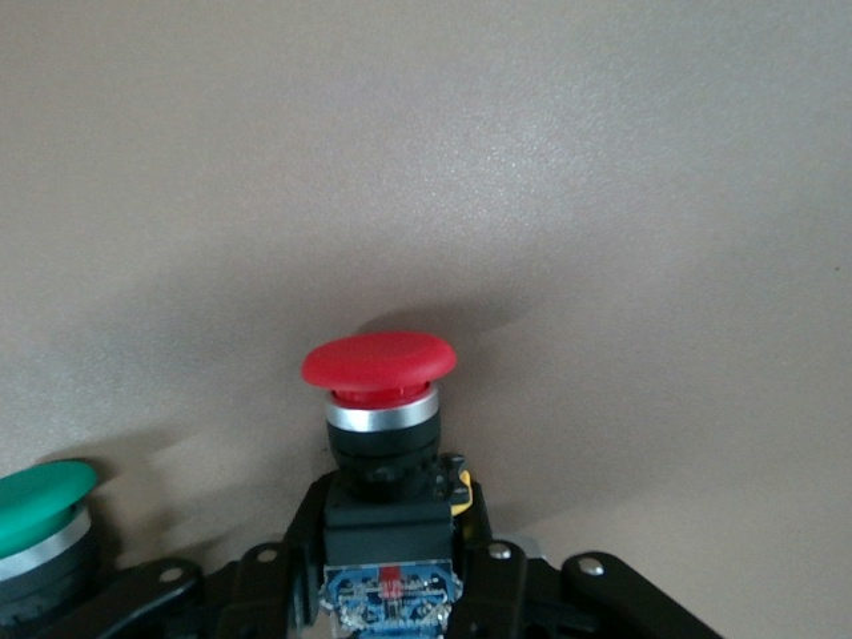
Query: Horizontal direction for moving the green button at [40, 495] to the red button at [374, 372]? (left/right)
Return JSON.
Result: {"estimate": "right"}
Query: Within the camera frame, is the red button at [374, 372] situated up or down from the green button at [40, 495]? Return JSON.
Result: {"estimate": "up"}
